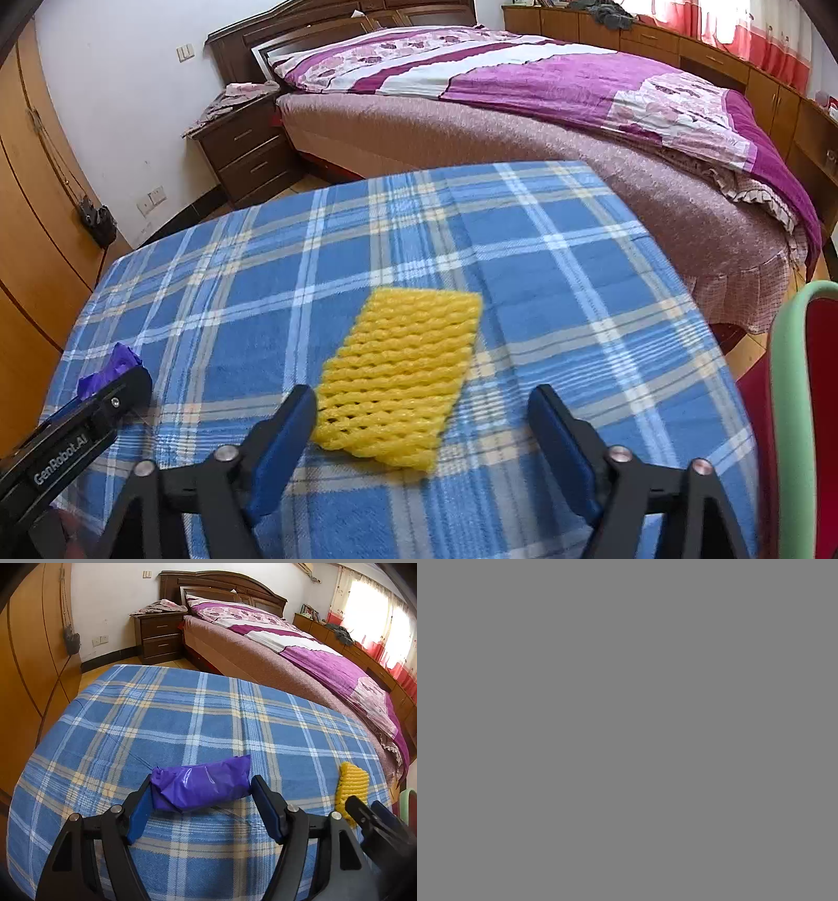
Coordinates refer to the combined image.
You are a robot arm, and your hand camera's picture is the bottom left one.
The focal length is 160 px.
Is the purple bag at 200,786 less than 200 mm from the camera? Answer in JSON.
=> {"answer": true}
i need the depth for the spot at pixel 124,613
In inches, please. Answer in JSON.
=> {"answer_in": 43}
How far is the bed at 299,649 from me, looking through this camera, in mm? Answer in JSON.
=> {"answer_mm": 691}
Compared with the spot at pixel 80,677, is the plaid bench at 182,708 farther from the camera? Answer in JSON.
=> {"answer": false}
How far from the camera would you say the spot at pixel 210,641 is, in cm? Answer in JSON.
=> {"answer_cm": 103}
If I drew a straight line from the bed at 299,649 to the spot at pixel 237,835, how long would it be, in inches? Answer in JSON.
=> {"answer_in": 37}
